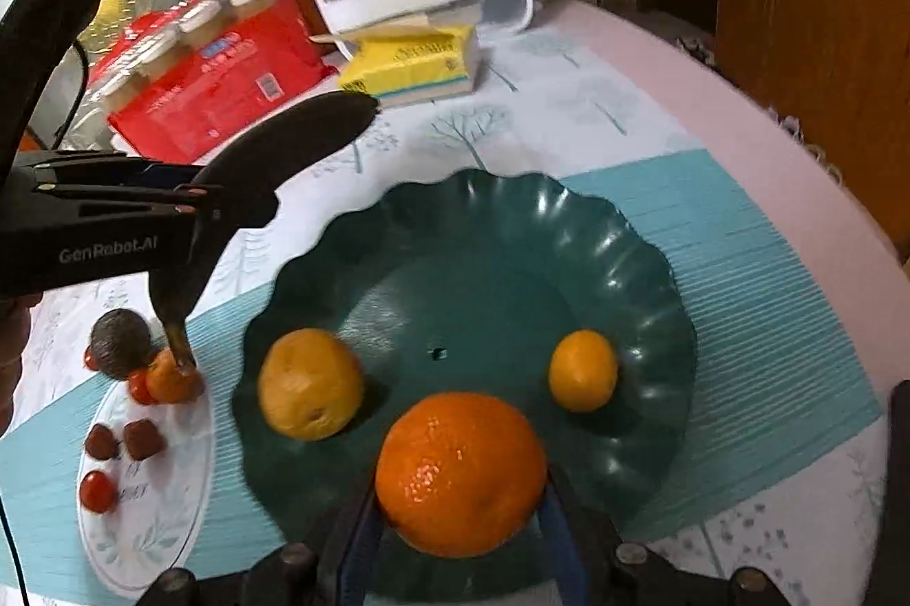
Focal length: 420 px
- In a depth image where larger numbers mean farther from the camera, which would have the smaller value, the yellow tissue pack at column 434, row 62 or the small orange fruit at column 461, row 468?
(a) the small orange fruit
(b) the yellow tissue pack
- (a) the small orange fruit
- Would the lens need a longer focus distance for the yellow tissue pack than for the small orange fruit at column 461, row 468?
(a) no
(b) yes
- (b) yes
